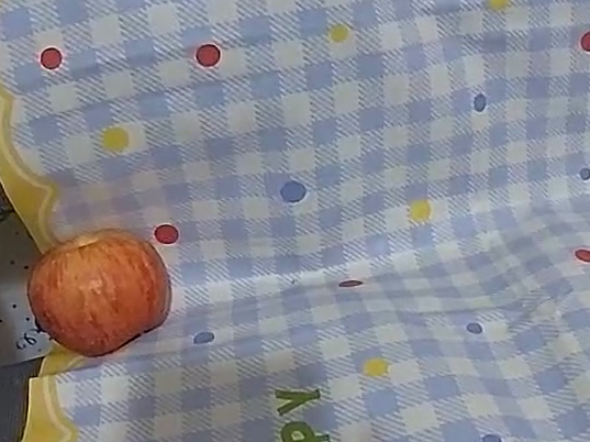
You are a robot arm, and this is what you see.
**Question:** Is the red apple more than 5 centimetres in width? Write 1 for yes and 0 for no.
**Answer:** 1

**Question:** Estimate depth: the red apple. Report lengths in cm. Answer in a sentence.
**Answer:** The camera is separated from the red apple by 36.7 centimetres.

